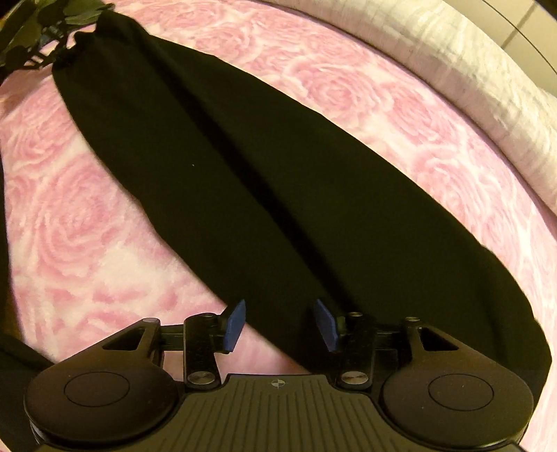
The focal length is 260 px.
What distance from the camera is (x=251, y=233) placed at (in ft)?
0.640

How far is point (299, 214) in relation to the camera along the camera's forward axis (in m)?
0.204

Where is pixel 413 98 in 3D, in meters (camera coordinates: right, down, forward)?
(0.211, -0.205, 0.300)

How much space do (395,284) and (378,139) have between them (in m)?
0.159

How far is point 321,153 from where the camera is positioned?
23.0 cm

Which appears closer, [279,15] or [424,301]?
[424,301]

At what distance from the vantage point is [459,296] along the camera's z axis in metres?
0.197

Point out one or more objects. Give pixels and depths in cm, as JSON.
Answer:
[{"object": "pink rose-patterned blanket", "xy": [69, 222], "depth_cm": 17.9}]

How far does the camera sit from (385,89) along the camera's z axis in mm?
294

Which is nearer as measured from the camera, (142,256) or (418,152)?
(142,256)

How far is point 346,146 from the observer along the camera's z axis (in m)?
0.239

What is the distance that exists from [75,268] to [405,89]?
1.490 ft

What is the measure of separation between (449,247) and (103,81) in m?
0.433

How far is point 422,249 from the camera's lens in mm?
208

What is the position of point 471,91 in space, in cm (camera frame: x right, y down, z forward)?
(30.9, -22.4, 26.0)

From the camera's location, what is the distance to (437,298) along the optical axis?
0.637ft

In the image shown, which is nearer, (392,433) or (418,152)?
(392,433)

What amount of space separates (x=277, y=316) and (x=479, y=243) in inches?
9.17
